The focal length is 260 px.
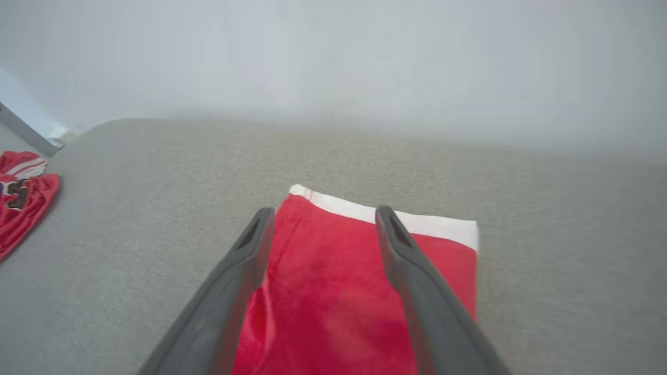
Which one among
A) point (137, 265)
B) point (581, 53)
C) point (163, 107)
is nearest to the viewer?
point (137, 265)

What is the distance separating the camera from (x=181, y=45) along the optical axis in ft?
1.552

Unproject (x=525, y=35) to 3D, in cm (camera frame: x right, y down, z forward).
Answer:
(24.1, -21.7, 30.9)

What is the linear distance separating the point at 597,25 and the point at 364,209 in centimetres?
35.5

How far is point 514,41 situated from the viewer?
31.8cm

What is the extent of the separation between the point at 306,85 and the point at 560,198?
1.348 ft

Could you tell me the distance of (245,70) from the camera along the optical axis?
1.563 ft

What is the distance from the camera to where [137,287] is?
0.771 feet

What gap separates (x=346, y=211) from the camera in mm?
258

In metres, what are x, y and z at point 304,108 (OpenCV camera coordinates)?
(-0.060, -0.196, 0.500)

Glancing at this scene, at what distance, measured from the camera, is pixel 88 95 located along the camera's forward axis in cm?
68.2

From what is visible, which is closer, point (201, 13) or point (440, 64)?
point (440, 64)

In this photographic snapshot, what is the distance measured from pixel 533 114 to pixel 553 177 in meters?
0.184

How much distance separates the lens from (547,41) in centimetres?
30.6

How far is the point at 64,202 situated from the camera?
0.340 meters

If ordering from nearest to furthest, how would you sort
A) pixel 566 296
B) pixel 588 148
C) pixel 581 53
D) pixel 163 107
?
1. pixel 566 296
2. pixel 581 53
3. pixel 588 148
4. pixel 163 107

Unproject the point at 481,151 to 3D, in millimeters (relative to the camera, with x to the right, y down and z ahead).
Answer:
(170, -64, 291)

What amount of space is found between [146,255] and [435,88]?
44.7 cm

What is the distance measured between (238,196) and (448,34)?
1.141 feet

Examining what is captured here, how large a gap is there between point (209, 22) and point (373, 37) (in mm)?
288

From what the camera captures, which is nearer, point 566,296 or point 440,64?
point 566,296

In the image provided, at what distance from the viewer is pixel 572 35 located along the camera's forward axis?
11.48 inches

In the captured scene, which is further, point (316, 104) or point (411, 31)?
point (316, 104)
